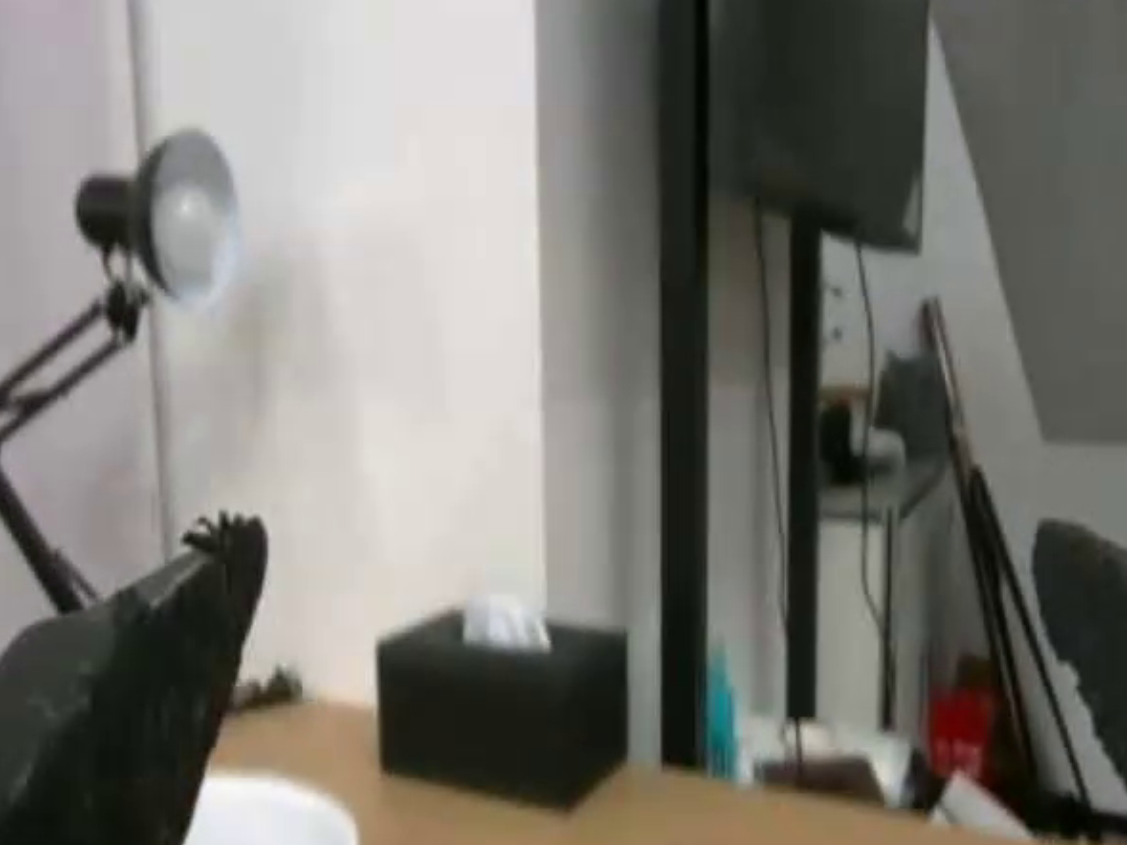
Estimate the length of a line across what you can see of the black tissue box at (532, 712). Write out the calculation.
Actual span ≈ 22.2 cm
Opposite edges: (377, 691), (626, 725)
Apparent span = √((626 − 377)² + (725 − 691)²) = 251 px
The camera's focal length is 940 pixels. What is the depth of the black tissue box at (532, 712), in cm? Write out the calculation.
Depth = focal length × actual span / apparent span = 940 × 22.2 / 251 = 83.1 cm
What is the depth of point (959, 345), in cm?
268.8
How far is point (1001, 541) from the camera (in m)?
2.608
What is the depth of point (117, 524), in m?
1.079
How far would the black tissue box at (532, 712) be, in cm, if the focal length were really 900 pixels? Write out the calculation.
Depth = focal length × actual span / apparent span = 900 × 22.2 / 251 = 79.6 cm
